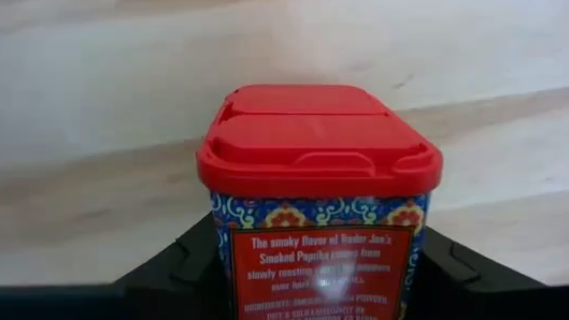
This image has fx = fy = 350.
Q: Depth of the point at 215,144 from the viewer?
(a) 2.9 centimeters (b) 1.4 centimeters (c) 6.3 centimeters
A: c
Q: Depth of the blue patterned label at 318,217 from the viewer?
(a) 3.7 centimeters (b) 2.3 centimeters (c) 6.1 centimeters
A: c
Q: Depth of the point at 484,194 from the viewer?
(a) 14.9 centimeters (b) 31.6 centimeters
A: a
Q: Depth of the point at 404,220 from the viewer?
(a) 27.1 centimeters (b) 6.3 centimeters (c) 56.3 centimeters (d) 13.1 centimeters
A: b
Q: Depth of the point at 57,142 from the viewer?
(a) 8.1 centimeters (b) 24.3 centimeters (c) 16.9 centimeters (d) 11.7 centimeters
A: d
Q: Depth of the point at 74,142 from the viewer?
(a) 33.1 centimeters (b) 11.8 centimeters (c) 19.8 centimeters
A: b
